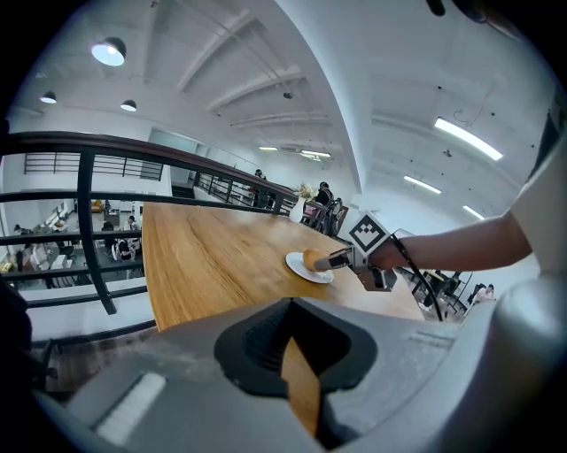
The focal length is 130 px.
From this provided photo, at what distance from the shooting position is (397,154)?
2.968 meters

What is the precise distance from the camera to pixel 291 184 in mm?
5584

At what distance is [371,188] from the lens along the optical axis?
4.513 meters

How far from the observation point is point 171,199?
0.509m

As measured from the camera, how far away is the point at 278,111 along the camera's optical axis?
3.327m

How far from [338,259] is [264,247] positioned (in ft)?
0.774

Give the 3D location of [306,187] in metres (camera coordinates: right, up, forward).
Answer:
(0.157, 0.301, 0.944)

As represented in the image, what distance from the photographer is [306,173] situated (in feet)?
17.439

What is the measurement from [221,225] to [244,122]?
19.379 feet

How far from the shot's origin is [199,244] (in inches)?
11.79

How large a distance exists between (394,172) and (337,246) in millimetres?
5236

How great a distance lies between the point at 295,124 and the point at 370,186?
354.0 cm

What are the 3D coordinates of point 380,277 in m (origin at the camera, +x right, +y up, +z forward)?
(0.195, -0.101, 0.232)

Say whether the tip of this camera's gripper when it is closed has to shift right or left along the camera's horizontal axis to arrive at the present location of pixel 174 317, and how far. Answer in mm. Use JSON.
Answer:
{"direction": "left", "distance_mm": 151}

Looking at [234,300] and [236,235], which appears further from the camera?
[236,235]

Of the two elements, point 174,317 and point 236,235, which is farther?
point 236,235

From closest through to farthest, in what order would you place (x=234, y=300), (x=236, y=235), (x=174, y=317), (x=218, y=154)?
(x=174, y=317) < (x=234, y=300) < (x=236, y=235) < (x=218, y=154)

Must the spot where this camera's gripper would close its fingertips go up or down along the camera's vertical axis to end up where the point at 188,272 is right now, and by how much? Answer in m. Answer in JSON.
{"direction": "down", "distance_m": 0.026}

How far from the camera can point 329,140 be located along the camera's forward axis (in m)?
3.829

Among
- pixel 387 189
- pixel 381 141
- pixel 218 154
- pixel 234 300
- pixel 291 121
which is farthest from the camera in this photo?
pixel 218 154

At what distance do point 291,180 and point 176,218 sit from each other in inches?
221.73

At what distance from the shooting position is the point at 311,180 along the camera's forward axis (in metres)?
5.270

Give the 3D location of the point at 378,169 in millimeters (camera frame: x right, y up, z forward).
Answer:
(3559, 2257, 4264)

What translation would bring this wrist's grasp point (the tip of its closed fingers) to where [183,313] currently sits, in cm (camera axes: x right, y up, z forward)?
(-14.3, -6.1, 2.5)

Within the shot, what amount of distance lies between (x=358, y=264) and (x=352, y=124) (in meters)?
2.372

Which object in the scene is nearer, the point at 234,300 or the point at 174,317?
the point at 174,317

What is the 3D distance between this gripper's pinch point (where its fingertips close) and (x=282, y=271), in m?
0.230
